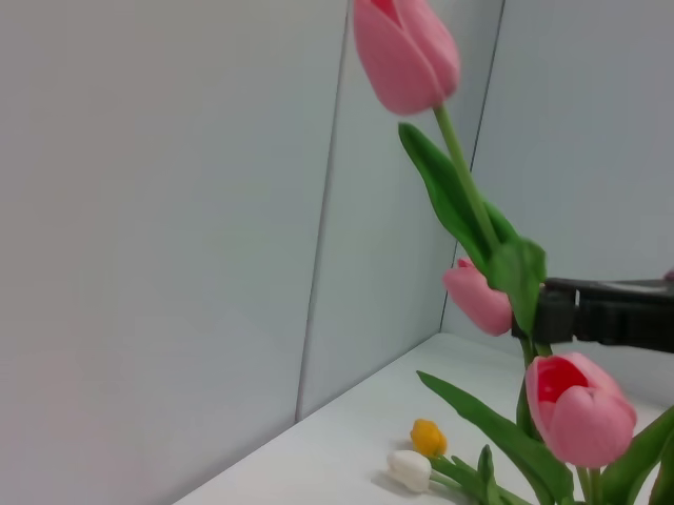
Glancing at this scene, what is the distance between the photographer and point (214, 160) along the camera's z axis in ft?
1.765

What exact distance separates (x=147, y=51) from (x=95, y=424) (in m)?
0.280

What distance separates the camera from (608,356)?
0.981 metres

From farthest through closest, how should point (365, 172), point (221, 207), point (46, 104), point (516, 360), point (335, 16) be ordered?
point (516, 360) → point (365, 172) → point (335, 16) → point (221, 207) → point (46, 104)

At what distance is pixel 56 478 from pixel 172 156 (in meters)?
0.252

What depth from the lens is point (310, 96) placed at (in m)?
0.632

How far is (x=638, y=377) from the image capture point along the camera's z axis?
961 mm

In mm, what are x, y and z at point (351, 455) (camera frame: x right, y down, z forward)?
(17, 211, 699)

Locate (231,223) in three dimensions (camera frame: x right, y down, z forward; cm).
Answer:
(-9.3, -3.3, 57.5)

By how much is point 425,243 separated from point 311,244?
316 millimetres

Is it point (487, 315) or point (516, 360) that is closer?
point (487, 315)

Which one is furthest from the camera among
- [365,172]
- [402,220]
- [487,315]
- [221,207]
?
[402,220]

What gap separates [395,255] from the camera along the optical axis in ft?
2.909

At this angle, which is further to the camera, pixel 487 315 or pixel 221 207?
pixel 221 207

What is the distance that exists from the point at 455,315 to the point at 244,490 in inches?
22.55

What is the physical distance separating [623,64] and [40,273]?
81.3 cm

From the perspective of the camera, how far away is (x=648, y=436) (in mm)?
288

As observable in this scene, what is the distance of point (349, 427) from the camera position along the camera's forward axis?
754 mm

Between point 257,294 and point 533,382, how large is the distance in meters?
0.432

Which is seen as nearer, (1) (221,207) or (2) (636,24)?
(1) (221,207)

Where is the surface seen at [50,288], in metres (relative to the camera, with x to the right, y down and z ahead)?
(-0.190, 0.019, 0.433)

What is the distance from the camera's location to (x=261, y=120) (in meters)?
0.577

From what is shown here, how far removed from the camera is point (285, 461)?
2.199ft
